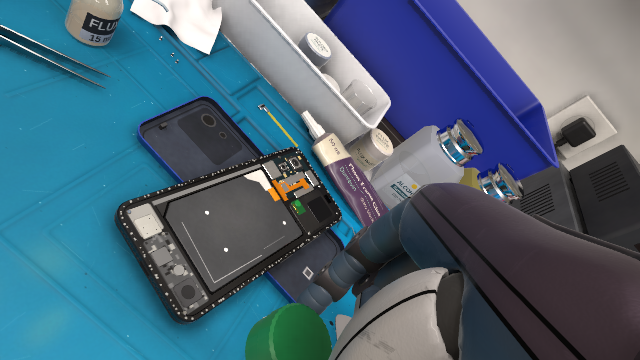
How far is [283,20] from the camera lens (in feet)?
1.359

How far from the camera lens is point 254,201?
0.264 m

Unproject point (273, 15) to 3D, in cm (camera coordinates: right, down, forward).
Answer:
(-5.0, -17.5, 41.5)

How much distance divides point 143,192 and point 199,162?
46 mm

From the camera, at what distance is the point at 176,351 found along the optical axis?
197 mm

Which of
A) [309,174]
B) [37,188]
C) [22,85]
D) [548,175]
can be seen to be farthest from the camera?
[548,175]

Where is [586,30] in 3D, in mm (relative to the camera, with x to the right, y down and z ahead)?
(403, -226, 590)

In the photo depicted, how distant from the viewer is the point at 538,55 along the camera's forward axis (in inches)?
24.77

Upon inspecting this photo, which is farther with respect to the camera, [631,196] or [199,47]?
[631,196]

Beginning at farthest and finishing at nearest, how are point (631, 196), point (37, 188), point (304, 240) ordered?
point (631, 196) > point (304, 240) > point (37, 188)

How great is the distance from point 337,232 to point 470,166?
8.33 inches

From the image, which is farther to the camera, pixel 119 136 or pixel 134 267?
pixel 119 136

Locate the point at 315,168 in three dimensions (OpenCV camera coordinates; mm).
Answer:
(-4, -10, 351)

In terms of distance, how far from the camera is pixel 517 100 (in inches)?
22.25

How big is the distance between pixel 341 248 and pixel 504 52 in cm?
51.4

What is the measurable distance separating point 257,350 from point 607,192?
49.9 cm

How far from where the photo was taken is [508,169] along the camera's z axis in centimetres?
37.2

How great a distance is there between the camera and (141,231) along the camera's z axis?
0.203m

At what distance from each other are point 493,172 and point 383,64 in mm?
162

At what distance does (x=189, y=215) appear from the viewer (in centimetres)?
22.6

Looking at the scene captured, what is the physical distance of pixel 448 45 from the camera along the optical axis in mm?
389

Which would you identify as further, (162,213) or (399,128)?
(399,128)

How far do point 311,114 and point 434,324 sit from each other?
12.45 inches
